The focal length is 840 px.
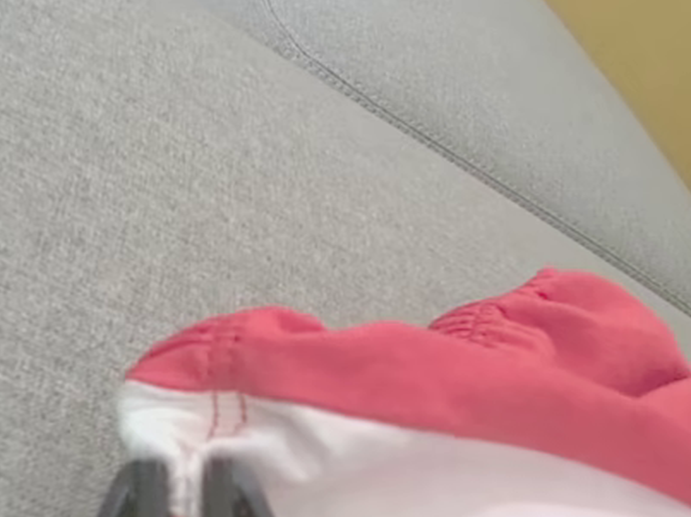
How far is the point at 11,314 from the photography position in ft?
0.464

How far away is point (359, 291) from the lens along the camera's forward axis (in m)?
0.226

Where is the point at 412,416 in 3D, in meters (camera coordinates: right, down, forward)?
(0.009, 0.022, 0.120)

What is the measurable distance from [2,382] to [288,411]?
52mm

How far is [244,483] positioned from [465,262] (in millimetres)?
197

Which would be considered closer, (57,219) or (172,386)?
(172,386)

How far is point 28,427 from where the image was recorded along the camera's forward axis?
0.415ft

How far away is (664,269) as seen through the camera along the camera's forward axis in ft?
2.263

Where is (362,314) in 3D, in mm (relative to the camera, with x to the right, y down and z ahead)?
(4, 14, 216)

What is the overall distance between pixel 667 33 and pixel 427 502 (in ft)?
4.067

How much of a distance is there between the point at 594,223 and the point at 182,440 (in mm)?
591

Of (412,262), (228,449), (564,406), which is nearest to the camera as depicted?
(228,449)

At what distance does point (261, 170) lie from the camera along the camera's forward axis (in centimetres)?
24.5

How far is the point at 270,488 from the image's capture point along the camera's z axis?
10.8 cm

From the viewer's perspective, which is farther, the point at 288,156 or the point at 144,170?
the point at 288,156

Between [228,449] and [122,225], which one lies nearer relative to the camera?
[228,449]

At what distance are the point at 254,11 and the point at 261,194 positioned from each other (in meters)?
0.400

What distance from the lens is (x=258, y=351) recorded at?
0.369 feet

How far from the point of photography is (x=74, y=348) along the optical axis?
0.146m

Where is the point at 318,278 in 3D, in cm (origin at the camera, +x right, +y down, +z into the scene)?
(-0.7, 0.5, 21.6)

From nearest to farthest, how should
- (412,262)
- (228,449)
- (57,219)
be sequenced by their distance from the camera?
(228,449), (57,219), (412,262)

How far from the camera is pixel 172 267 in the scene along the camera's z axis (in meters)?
0.181
